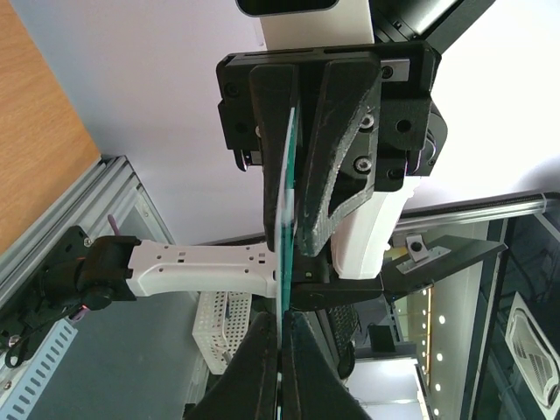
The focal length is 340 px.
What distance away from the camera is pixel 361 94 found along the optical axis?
0.126m

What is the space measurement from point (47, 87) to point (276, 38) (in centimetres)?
55.9

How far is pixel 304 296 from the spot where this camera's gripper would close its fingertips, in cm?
33.6

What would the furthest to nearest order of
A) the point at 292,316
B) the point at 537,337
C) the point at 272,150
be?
1. the point at 537,337
2. the point at 272,150
3. the point at 292,316

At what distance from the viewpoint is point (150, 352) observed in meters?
0.703

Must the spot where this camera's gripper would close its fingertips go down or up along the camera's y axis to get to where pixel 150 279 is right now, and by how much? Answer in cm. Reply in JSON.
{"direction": "down", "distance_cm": 5.8}

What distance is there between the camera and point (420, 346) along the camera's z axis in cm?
356.5

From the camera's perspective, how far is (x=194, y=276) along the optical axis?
0.434m

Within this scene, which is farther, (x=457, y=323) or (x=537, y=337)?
(x=457, y=323)

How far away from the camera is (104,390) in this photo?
22.15 inches

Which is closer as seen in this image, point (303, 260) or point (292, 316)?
point (292, 316)

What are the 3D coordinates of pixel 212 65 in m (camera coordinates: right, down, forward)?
(-0.113, -0.248, 0.594)

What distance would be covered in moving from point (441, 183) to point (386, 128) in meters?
0.597

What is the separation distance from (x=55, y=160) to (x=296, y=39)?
0.535m

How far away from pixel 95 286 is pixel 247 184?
0.390 m

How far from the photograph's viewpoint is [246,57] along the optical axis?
16.2 cm

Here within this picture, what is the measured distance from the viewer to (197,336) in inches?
32.80

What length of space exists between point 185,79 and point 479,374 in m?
4.018

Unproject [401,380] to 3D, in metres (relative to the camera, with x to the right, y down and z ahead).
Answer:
(1.197, 1.668, 3.281)

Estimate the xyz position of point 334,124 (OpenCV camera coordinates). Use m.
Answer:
(0.020, -0.029, 0.121)

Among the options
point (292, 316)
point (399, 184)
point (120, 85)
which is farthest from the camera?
point (120, 85)

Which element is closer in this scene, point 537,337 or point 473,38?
point 473,38

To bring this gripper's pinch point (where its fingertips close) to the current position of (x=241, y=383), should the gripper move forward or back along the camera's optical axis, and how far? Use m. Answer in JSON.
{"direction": "back", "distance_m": 0.038}

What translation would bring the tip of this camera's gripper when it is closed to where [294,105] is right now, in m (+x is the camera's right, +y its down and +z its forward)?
(0.006, -0.073, 0.037)

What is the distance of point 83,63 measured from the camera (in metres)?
0.600

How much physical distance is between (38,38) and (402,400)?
393.3 centimetres

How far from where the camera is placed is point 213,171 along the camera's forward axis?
2.416 feet
